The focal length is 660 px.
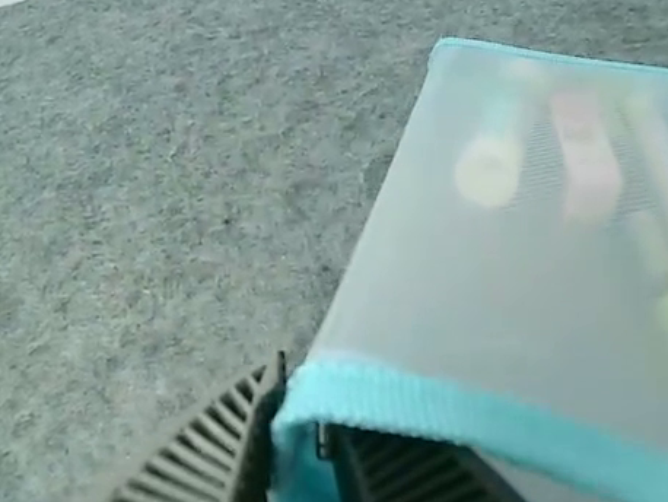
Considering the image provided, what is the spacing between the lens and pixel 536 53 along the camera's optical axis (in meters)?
0.239

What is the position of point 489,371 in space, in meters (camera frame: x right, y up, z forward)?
(0.041, -0.032, 0.173)

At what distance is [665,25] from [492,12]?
0.067m

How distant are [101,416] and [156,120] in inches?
4.98

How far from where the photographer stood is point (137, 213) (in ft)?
0.819

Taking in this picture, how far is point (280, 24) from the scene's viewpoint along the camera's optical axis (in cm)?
29.9

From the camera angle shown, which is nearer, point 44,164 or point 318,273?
point 318,273

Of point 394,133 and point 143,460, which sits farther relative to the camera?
point 394,133

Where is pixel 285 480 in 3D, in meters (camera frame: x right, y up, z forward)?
(-0.009, -0.041, 0.116)

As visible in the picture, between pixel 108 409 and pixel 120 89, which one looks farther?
pixel 120 89

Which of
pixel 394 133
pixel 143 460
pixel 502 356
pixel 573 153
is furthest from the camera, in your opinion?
pixel 394 133

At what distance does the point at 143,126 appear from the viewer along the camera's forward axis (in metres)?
0.277

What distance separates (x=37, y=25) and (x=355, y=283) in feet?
0.771

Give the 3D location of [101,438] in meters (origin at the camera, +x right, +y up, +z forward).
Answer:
(-0.071, -0.057, 0.203)

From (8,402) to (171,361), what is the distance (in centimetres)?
5.5

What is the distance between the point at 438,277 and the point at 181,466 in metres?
0.114

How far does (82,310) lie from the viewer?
0.757 ft

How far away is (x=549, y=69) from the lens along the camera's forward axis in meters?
0.233

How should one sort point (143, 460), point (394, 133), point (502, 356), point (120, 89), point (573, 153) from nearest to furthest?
point (143, 460)
point (502, 356)
point (573, 153)
point (394, 133)
point (120, 89)

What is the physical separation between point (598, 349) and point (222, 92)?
0.184 meters

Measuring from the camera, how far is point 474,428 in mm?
99

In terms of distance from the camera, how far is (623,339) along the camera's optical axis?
0.172 metres

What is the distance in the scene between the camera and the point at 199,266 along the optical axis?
0.231 m
